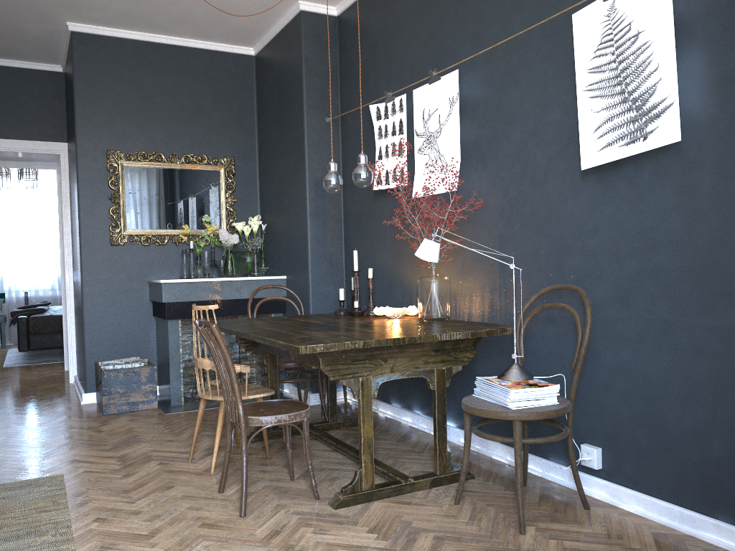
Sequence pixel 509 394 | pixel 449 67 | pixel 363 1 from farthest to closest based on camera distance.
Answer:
pixel 363 1, pixel 449 67, pixel 509 394

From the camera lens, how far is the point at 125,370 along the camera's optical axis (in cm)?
467

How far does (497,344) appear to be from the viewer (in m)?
3.34

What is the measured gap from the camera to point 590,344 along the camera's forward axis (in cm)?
278

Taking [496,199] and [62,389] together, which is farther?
[62,389]

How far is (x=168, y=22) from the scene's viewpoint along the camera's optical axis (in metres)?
5.03

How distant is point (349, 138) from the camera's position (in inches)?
188

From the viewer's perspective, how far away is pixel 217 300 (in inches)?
196

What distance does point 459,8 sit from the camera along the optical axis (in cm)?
352

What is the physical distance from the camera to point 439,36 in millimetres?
3692

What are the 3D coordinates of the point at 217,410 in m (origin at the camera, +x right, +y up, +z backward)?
(-1.11, -0.92, -4.70)

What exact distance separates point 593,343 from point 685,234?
2.07 ft

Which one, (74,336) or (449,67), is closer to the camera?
(449,67)

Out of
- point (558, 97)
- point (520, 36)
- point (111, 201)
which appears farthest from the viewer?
point (111, 201)

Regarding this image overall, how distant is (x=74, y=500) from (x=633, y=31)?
10.1 ft

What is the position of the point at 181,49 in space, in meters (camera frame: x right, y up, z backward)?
(-1.58, 2.01, -5.41)

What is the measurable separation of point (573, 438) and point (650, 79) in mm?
1554

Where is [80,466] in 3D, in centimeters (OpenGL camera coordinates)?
(-153, -97, -339)

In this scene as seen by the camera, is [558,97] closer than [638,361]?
No

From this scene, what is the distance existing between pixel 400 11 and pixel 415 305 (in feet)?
6.16

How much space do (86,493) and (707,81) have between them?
10.2 feet

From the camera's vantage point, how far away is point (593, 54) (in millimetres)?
2584

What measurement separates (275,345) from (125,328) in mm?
3020
